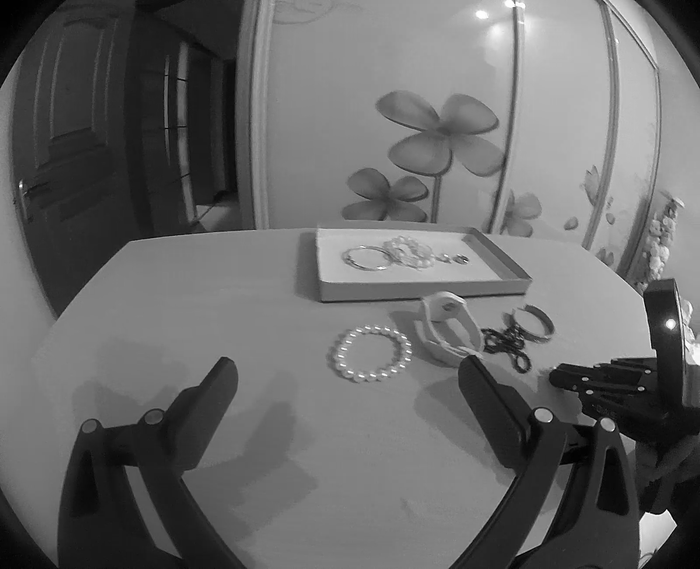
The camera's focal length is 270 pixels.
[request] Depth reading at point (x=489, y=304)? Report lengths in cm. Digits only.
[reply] 31.3
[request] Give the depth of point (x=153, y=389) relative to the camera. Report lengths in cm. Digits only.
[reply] 17.9
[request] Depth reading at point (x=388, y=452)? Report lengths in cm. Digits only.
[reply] 16.2
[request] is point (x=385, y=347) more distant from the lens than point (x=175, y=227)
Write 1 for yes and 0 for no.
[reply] 0
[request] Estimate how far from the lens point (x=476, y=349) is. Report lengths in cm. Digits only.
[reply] 23.1
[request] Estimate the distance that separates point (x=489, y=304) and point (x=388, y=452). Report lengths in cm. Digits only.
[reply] 23.5
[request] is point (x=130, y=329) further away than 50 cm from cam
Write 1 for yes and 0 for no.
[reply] 0
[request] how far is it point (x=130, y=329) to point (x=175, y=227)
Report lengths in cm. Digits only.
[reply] 219.3
